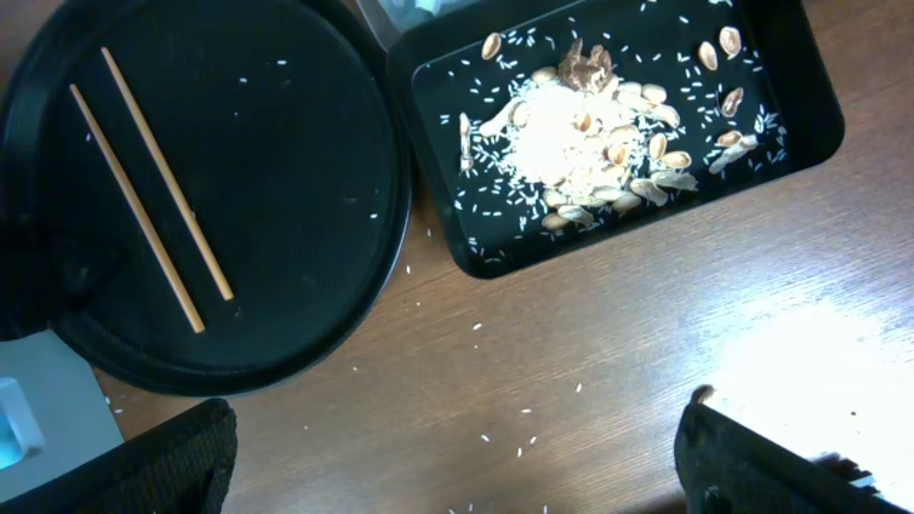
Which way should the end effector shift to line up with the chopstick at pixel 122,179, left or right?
left
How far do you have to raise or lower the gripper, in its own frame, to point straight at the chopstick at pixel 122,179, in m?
down: 0.034 meters
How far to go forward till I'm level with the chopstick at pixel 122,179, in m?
approximately 0.317 meters
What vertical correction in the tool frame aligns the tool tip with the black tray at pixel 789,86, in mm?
up: 46 millimeters
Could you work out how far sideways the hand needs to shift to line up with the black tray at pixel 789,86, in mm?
right: 235 millimeters
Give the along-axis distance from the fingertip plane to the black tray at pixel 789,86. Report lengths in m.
approximately 0.274 meters
